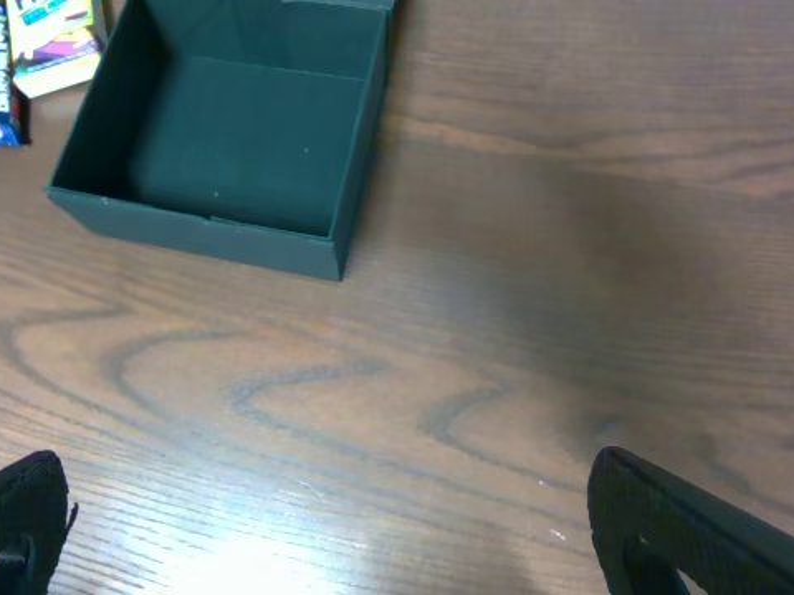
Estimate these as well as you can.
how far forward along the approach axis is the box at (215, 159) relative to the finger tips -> 37.1 cm
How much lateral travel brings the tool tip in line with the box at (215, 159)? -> Left by 8.7 cm
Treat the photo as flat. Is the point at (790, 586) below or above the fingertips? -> Below
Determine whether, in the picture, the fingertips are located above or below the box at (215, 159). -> Below
